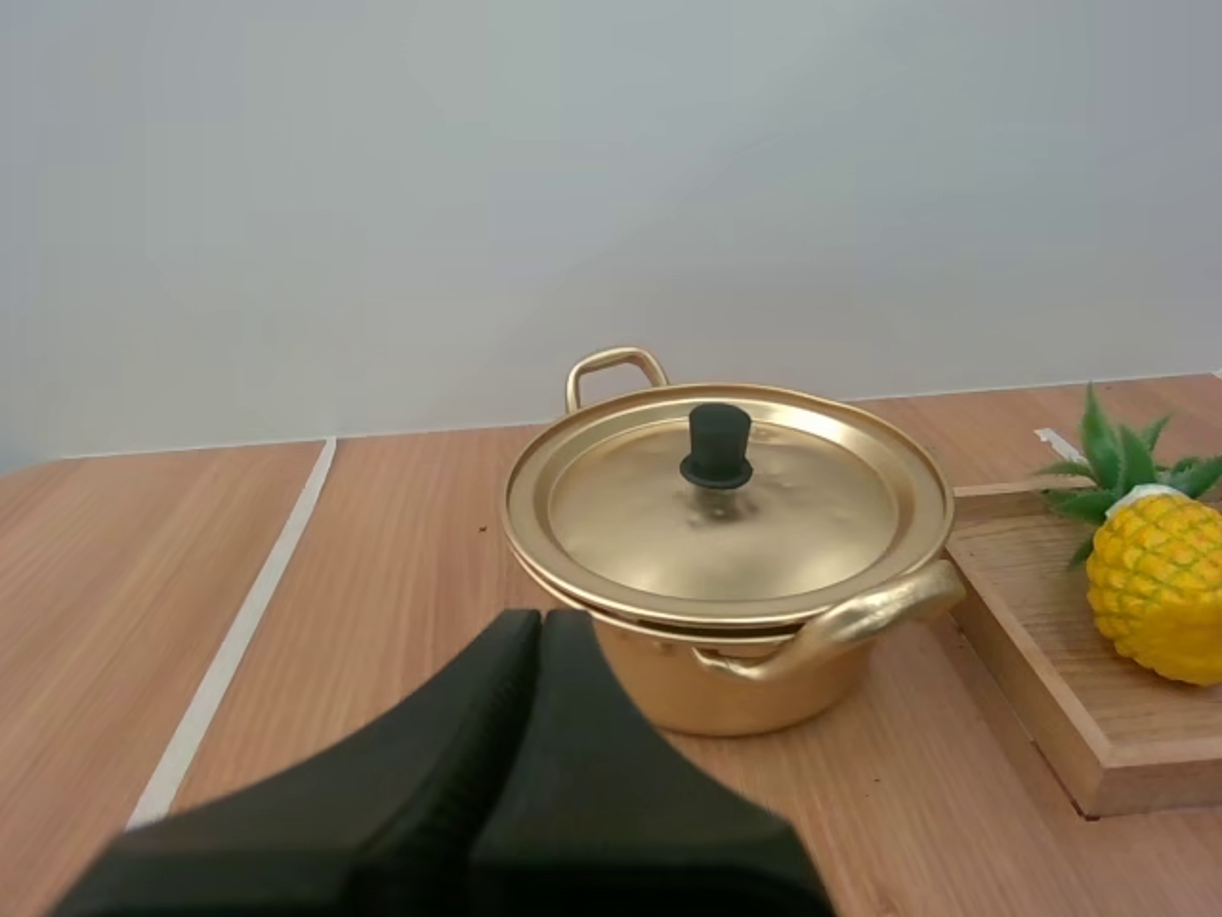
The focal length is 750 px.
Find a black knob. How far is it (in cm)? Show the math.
Location: (718, 467)
Edges: (716, 404), (716, 488)
Apparent size = 488 - 404 = 84 px
Physical size ~ 3.2 cm
Distance = focal length * physical size / apparent size = 750 * 3.2 / 84 = 28.6 cm
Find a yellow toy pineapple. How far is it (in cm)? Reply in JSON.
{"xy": [1152, 554], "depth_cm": 25.8}
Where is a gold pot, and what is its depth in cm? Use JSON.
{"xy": [739, 533], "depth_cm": 25.8}
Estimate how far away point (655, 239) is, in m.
0.443
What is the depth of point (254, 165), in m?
0.402
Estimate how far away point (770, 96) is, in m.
0.406
